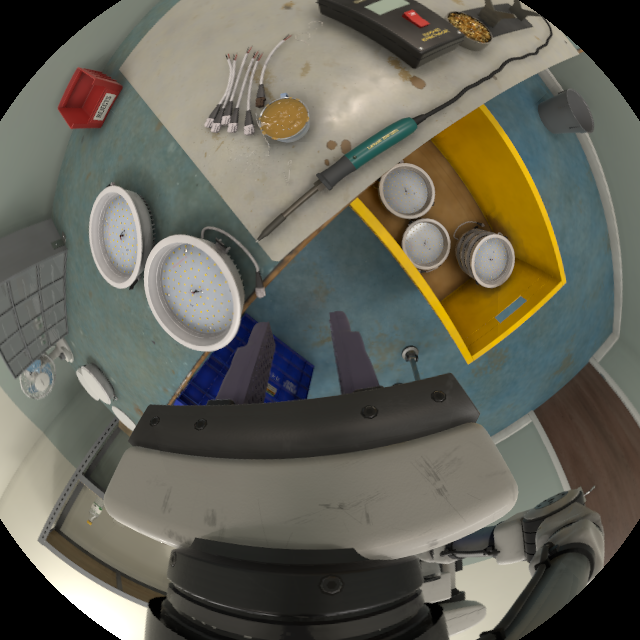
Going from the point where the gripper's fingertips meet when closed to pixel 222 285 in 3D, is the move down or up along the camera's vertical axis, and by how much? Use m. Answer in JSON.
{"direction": "up", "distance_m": 0.052}

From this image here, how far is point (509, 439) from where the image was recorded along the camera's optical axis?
1.357 metres

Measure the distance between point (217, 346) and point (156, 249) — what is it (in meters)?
0.159

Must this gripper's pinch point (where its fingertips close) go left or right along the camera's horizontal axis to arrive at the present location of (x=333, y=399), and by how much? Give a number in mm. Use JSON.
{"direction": "right", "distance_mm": 16}

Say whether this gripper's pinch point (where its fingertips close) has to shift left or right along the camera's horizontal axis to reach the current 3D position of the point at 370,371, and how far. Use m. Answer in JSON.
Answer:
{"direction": "right", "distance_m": 0.033}

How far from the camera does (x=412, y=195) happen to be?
0.571 m

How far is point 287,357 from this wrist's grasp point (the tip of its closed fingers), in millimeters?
1099

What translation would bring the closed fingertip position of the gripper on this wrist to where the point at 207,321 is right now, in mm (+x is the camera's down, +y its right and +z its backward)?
(-4, -154, -156)

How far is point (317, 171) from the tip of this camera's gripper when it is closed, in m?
0.181

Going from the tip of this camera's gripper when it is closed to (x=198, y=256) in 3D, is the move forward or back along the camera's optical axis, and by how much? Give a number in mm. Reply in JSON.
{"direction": "forward", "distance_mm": 109}

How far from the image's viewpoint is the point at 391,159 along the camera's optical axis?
0.641 ft

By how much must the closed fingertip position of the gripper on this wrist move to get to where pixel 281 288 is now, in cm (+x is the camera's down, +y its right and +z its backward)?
(-16.2, -17.8, -95.4)

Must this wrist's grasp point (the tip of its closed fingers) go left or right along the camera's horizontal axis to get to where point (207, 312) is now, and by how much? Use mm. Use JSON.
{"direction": "left", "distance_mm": 150}

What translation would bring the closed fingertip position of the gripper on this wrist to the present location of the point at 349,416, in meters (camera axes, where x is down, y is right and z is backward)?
(0.019, 0.020, 0.096)

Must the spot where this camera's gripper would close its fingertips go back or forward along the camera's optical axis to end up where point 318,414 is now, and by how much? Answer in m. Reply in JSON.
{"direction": "back", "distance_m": 0.093}

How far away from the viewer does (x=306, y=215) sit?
0.239 meters

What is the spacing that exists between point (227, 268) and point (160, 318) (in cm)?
15.9

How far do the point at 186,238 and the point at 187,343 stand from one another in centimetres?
15.8

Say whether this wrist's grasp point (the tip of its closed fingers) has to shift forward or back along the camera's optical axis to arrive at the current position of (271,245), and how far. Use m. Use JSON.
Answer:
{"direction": "forward", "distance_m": 0.108}

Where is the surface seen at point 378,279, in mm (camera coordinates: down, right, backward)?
(-189, 272, -1022)
